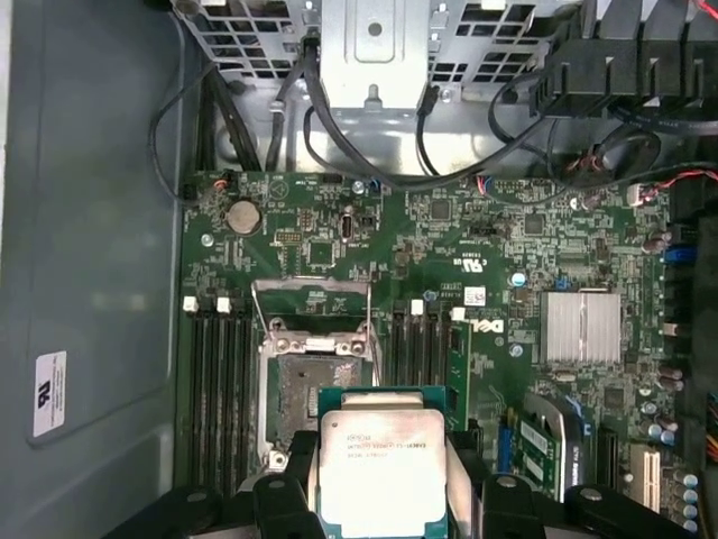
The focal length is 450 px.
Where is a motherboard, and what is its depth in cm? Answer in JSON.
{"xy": [522, 308], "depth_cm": 27.5}
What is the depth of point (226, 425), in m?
0.275
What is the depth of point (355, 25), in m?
0.199
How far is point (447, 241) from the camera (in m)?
0.277
